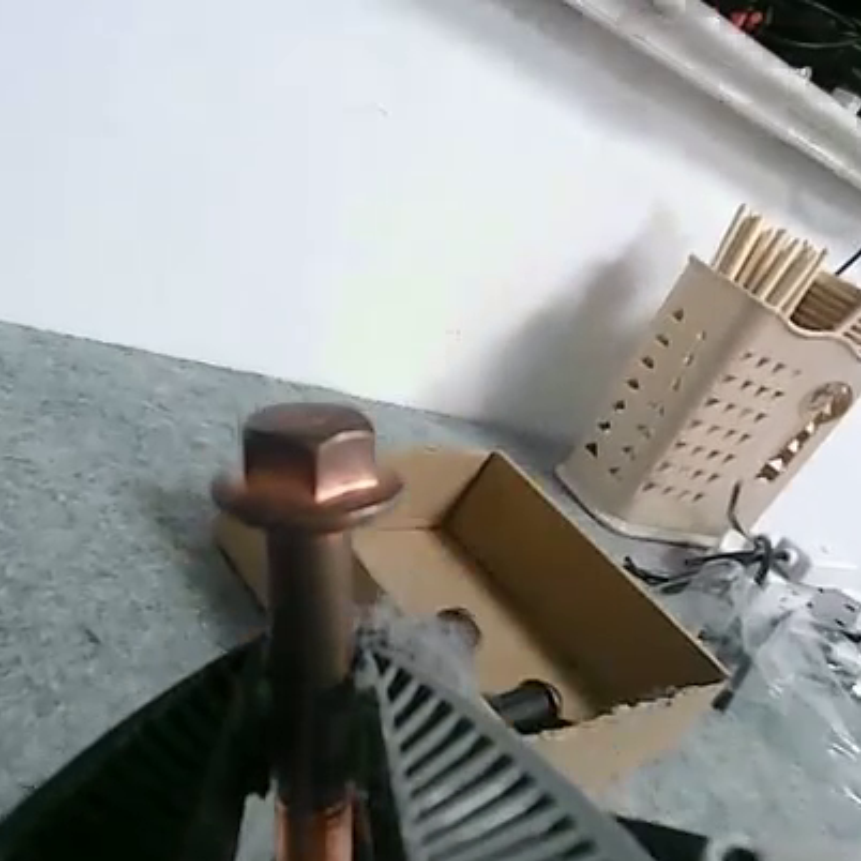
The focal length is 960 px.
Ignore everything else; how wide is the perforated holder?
about 20.6 cm
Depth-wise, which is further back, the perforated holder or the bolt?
the perforated holder
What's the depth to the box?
about 34.2 cm
